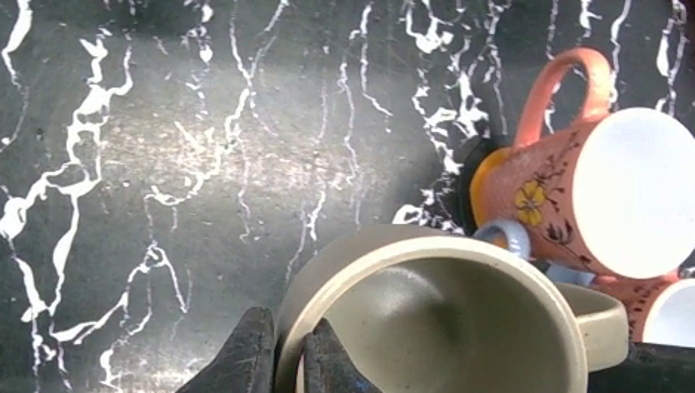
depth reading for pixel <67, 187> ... 31.8 cm
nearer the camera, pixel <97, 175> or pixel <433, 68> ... pixel <97, 175>
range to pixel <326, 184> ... 37.0 cm
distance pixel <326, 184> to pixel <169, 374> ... 13.6 cm
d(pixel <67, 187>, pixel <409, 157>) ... 19.4 cm
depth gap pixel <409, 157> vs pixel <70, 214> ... 7.3 cm
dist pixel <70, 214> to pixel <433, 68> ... 22.6 cm
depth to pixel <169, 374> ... 32.6 cm
